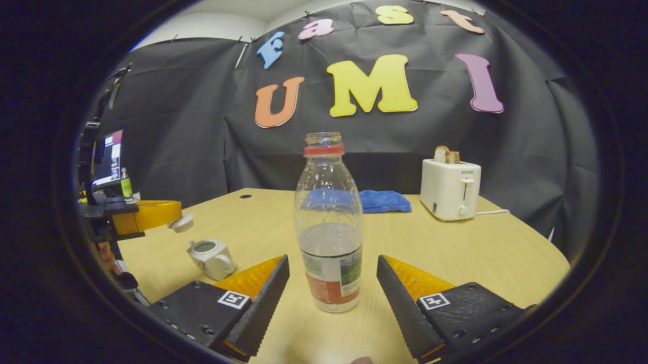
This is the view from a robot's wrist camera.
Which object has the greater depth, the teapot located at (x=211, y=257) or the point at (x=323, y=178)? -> teapot located at (x=211, y=257)
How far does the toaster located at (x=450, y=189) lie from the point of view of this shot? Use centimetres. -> 36.7
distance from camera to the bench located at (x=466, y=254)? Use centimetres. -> 22.8
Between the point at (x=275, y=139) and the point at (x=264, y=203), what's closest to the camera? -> point at (x=264, y=203)
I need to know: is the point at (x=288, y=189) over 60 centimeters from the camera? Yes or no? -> yes
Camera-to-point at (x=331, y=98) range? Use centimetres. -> 72.9
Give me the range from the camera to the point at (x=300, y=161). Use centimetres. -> 84.1
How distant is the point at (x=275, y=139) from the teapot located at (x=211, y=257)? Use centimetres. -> 76.9
